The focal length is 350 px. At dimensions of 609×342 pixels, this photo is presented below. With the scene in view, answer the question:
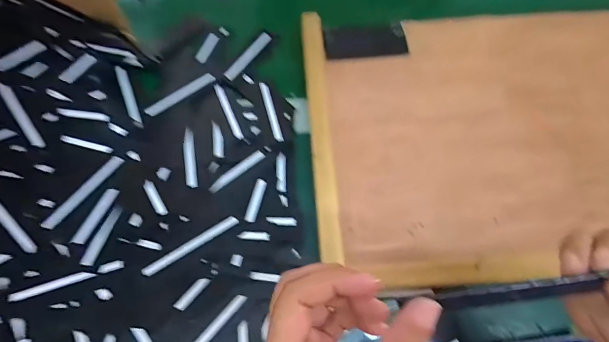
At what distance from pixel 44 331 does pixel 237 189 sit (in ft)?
0.576

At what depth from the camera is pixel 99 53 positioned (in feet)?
1.220

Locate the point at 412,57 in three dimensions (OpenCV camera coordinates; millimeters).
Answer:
(123, -129, 401)

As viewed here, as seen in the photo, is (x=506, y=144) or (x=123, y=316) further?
(x=506, y=144)

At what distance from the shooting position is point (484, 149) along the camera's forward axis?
0.355 meters

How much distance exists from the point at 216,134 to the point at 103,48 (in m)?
0.162

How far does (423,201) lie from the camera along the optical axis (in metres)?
0.333

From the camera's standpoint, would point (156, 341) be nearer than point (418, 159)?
Yes

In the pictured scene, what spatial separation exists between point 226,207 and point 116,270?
3.82 inches

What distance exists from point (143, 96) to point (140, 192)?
0.399ft

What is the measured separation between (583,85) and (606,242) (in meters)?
0.327

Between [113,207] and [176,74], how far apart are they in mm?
169

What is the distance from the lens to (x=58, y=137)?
32.8cm

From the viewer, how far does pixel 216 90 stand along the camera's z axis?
0.378m

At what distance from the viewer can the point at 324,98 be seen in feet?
1.176

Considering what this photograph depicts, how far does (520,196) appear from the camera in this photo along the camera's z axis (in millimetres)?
336

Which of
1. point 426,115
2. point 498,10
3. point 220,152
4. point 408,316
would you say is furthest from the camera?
point 498,10

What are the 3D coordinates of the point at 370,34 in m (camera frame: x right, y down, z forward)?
(0.077, -0.158, 0.409)

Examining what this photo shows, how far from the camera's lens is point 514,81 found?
15.23 inches

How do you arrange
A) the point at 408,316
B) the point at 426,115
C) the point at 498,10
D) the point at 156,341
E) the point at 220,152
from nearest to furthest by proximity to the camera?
the point at 408,316 → the point at 156,341 → the point at 220,152 → the point at 426,115 → the point at 498,10

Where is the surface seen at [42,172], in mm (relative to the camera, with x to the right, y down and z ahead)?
(-238, 1, 321)

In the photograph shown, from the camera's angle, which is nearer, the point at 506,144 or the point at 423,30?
the point at 506,144

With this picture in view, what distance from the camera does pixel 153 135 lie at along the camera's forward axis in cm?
34.5
